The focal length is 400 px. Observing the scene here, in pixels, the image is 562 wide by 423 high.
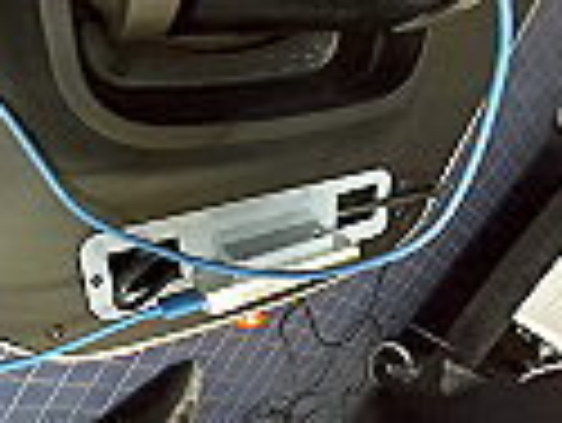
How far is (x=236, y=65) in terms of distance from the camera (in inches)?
10.18

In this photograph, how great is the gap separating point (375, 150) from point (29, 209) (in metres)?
0.22

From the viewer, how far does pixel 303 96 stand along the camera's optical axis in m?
0.25

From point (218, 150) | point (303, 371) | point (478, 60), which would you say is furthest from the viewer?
point (303, 371)

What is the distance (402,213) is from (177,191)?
185mm

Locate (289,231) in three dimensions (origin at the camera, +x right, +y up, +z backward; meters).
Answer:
(0.005, -0.013, -0.257)

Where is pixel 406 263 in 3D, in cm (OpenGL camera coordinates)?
(30.2, -12.5, -99.4)

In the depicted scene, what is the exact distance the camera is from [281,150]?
0.24m

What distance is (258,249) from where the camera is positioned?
0.24 meters

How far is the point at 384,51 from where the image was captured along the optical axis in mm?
268

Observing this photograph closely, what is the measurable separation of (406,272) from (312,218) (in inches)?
31.38

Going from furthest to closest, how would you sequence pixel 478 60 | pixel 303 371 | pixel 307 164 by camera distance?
pixel 303 371, pixel 478 60, pixel 307 164

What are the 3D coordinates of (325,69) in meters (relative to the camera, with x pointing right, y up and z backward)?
(0.031, 0.098, -0.286)

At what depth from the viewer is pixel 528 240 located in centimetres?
92.8

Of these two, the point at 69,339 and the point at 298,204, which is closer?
the point at 69,339

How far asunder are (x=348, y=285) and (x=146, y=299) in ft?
2.42

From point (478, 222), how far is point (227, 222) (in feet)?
3.30

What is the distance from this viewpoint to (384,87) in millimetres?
254

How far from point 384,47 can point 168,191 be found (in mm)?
167

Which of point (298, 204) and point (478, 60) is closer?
point (298, 204)

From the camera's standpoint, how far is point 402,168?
31.2cm

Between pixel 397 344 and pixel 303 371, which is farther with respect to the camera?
pixel 397 344

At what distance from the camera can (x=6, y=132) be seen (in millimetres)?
165
